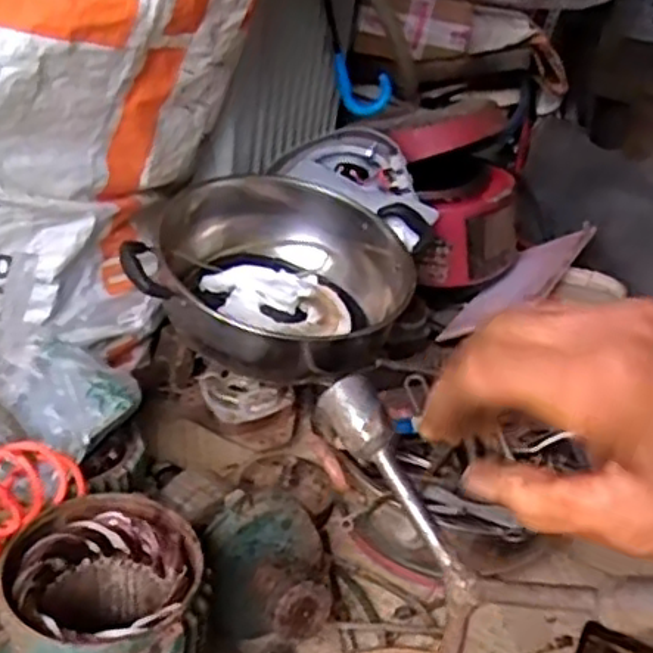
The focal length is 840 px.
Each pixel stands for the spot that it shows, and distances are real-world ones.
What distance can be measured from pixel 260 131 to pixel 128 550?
772 millimetres

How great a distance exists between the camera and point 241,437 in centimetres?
111.9

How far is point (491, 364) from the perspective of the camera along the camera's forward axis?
28.5 cm

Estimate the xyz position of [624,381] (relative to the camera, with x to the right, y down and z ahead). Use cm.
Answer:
(9.0, 1.7, 25.7)

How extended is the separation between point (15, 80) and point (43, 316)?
1.018ft

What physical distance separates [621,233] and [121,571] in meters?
1.163

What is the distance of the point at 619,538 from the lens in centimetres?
27.3

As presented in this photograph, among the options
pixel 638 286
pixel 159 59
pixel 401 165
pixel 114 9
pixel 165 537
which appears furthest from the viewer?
pixel 638 286

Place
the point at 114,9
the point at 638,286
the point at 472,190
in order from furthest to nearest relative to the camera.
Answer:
the point at 638,286 → the point at 472,190 → the point at 114,9

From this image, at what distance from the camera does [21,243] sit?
0.952 meters

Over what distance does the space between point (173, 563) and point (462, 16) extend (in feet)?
3.923

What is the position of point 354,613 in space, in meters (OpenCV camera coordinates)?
(0.030, 0.313, 0.908)

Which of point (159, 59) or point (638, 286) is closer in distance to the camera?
point (159, 59)

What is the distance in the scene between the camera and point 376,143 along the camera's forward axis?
1.326 metres

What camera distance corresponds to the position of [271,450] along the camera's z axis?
3.588 feet

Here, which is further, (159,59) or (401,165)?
(401,165)

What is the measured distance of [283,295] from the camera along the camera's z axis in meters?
1.124

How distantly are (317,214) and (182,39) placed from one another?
39.7 cm

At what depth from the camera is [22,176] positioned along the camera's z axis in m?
0.927

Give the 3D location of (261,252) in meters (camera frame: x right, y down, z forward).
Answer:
(-0.096, -0.109, 1.235)

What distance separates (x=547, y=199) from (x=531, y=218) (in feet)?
0.193

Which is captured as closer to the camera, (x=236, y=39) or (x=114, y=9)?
(x=114, y=9)

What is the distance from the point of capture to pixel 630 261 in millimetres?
1598
